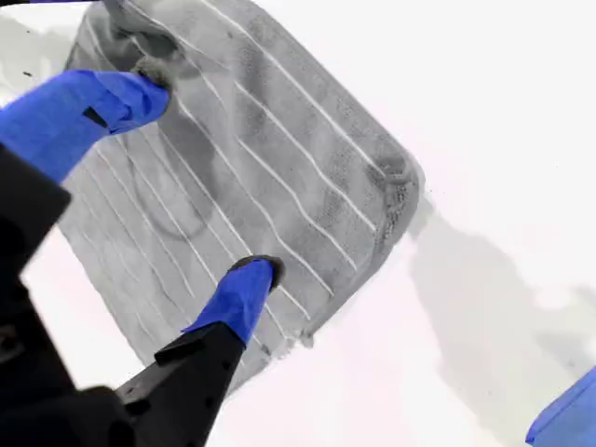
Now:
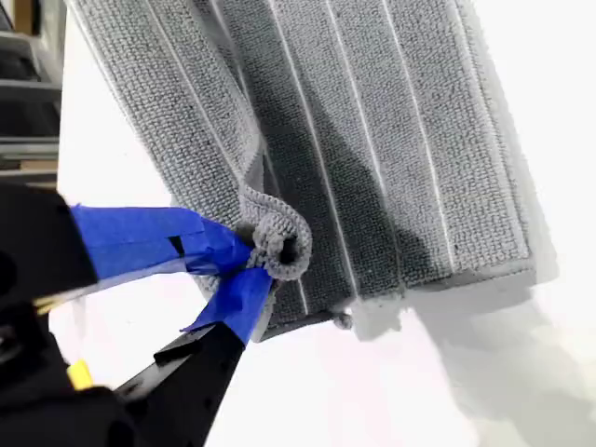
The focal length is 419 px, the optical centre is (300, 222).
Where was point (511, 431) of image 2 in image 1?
out of view
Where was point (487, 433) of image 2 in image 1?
out of view
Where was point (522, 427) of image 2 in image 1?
out of view
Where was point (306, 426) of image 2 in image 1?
out of view
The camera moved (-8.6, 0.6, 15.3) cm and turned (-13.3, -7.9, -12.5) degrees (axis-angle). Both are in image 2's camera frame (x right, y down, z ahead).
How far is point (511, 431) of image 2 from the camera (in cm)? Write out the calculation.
Same point in image 1: out of view, so can't triangulate
Estimated depth ~ 17.7 cm
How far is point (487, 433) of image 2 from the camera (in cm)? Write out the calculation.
Same point in image 1: out of view, so can't triangulate
Estimated depth ~ 18.5 cm
